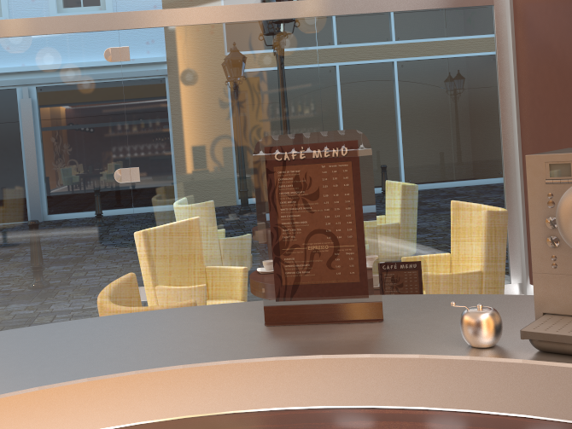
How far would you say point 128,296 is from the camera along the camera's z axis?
2.94 m

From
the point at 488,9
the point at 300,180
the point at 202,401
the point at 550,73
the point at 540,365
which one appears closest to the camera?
the point at 540,365

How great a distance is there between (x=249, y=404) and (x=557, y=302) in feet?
1.96

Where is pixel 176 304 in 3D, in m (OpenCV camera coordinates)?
(-0.35, 0.29, 2.39)

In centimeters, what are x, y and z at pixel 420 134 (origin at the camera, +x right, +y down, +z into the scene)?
(114, -69, 651)

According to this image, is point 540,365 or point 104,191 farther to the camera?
point 104,191

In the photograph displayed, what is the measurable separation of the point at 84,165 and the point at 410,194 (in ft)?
9.06

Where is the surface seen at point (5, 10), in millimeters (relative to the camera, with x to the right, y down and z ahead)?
(-2274, -1654, 5938)

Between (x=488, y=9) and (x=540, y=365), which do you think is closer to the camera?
(x=540, y=365)

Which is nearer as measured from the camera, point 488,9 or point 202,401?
point 202,401

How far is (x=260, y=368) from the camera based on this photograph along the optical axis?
143 cm

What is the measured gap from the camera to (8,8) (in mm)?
5936

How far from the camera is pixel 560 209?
4.44 feet

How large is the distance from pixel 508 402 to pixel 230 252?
16.7 ft

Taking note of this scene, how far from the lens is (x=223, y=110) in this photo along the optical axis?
626 cm

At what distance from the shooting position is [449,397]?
138cm

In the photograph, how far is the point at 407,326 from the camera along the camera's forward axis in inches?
62.8

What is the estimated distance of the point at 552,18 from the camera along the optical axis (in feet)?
19.1

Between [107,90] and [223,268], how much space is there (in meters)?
2.00

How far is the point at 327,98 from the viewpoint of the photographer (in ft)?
20.9

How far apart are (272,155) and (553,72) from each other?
4.81 meters

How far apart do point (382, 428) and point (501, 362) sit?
14.5 inches

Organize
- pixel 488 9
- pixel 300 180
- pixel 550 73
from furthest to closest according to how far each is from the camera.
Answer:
pixel 488 9 → pixel 550 73 → pixel 300 180
